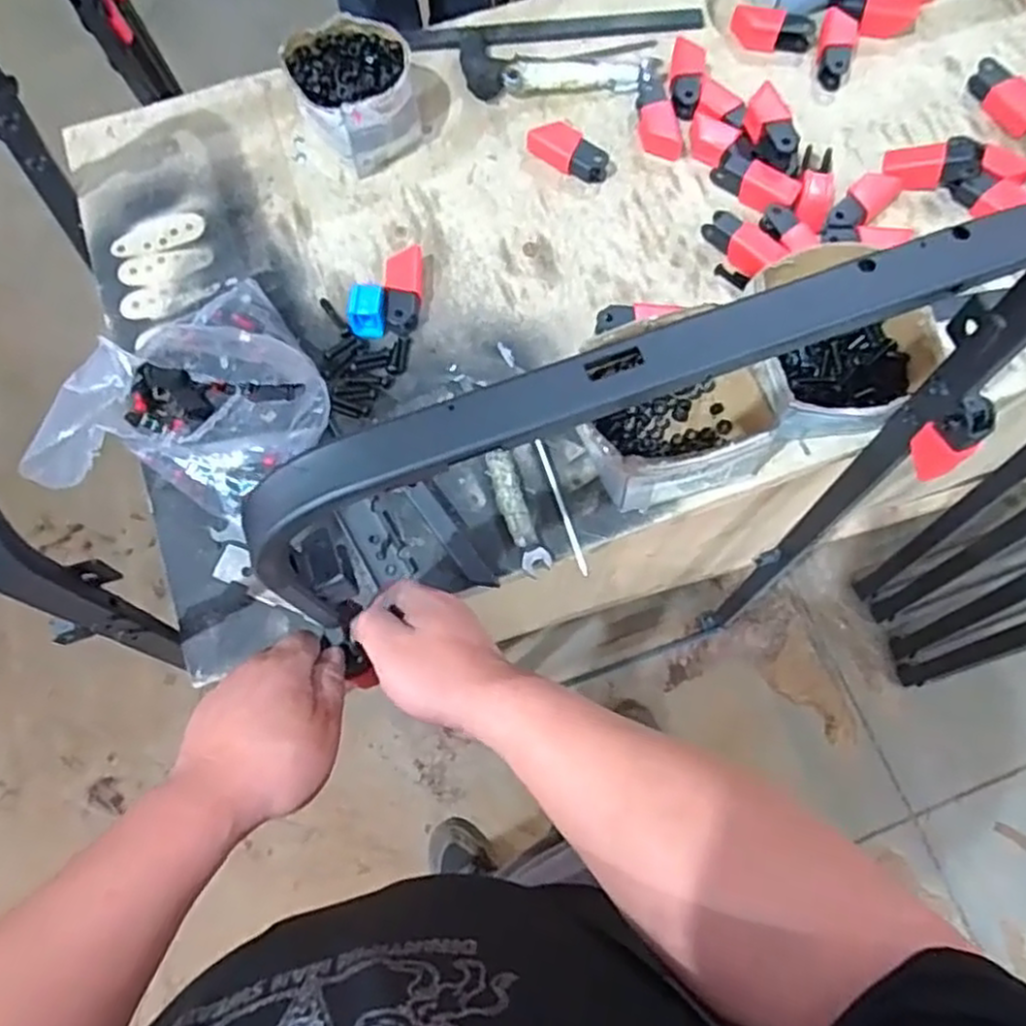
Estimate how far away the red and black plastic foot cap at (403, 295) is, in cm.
71.3
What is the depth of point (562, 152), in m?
0.750
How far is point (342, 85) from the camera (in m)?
0.713
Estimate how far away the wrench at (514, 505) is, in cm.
65.8
